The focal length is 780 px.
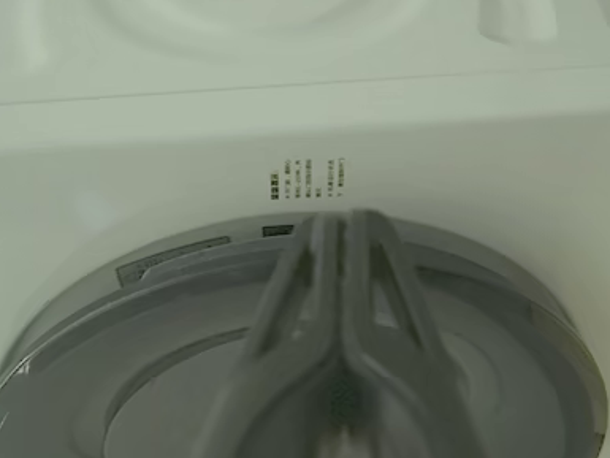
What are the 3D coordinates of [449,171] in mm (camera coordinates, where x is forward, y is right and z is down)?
(470, 87, -34)

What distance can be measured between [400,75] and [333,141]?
0.199 ft

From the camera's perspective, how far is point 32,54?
0.470 meters

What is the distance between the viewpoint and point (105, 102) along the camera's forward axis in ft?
1.472

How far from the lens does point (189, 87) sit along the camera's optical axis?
17.75 inches

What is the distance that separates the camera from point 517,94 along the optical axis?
0.448 metres

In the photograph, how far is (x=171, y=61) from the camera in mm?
467

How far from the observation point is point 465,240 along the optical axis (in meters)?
0.497

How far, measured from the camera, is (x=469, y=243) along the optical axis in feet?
1.637

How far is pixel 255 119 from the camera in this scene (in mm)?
437

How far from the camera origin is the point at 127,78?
1.490 feet

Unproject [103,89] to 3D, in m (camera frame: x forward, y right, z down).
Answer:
(0.451, -0.115, -0.080)

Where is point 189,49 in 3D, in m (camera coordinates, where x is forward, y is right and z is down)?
(0.477, -0.070, -0.109)
